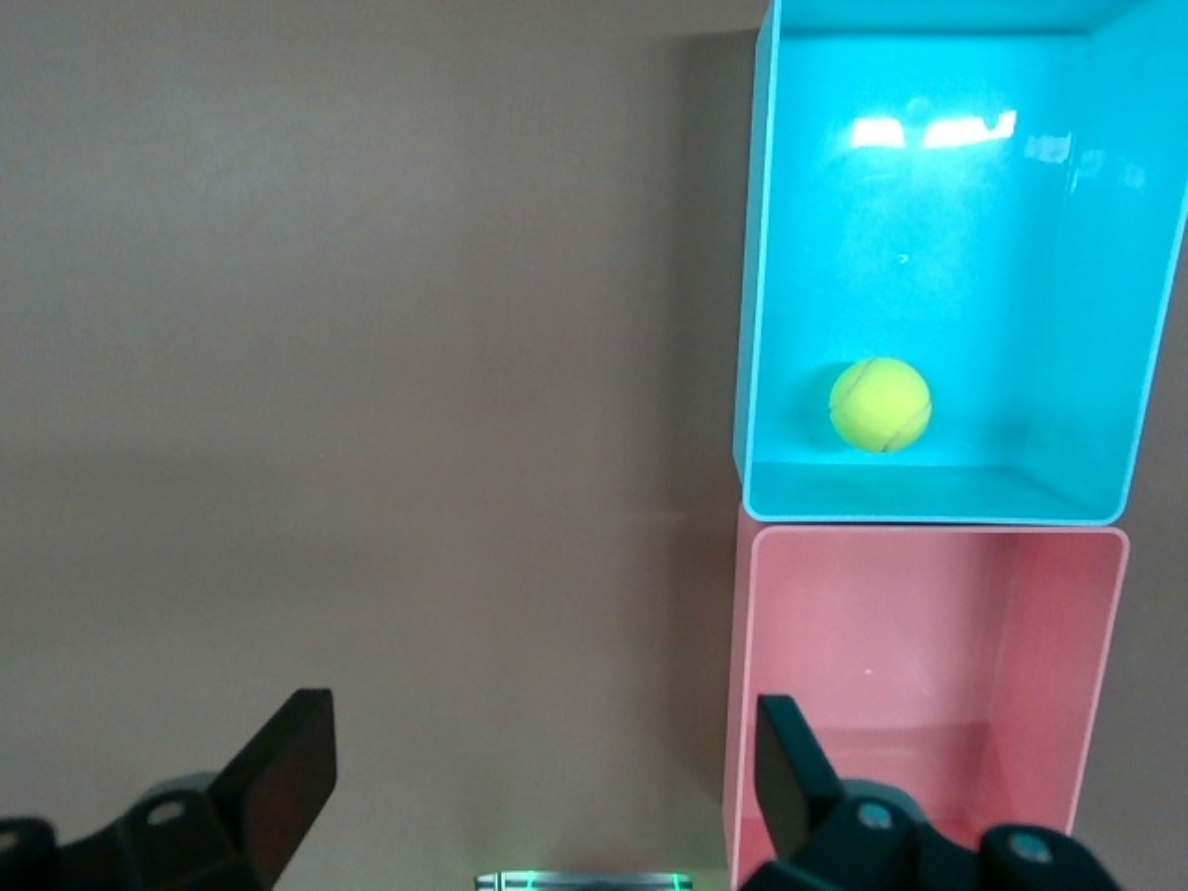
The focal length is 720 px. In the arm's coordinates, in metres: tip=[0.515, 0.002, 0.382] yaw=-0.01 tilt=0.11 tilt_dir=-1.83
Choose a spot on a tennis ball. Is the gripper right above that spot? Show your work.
Tennis ball: pixel (880, 403)
Where the gripper would land: (593, 413)
Error right in the picture ≈ 0.191 m
Error up in the picture ≈ 0.017 m
Picture right, in the arm's axes = (cos(yaw), sin(yaw)) = (cos(-0.01), sin(-0.01)) = (1.000, -0.010)
Picture up, in the arm's axes = (-sin(yaw), cos(yaw)) = (0.010, 1.000)
Move = error right · picture right + error up · picture up = 0.191 · (1.000, -0.010) + 0.017 · (0.010, 1.000) = (0.191, 0.015) m
Target = tip + move = (0.515, 0.002) + (0.191, 0.015) = (0.706, 0.017) m
Length of the move = √(0.191² + 0.015²) = 0.192 m
Lined up (within 0.02 m)? 0.192 ≥ 0.02, so no
